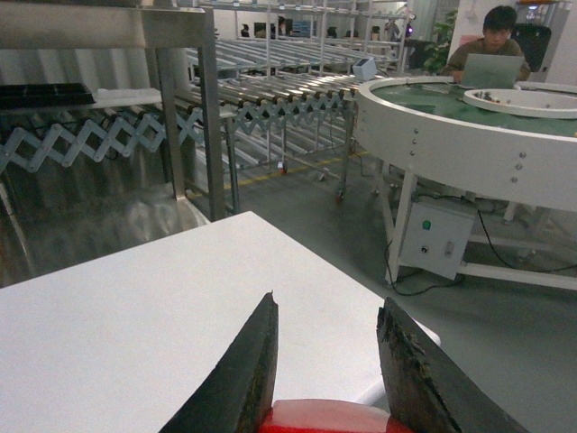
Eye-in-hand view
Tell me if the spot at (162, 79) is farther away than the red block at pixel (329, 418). Yes.
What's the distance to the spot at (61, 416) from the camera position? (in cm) The spot at (61, 416) has a depth from the camera of 39.3cm.
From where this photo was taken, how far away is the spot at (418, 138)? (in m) Relative to the camera, the spot at (418, 138) sits at a depth of 1.435m.
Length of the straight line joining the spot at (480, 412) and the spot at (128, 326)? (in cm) In the real scene, the spot at (480, 412) and the spot at (128, 326) are separated by 54.0cm, point to point.
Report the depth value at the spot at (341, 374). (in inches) Measured from the camera, the spot at (341, 374) is 17.4in away.
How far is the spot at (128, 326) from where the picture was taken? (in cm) Along the camera's viewing axis, the spot at (128, 326) is 51.7cm out.
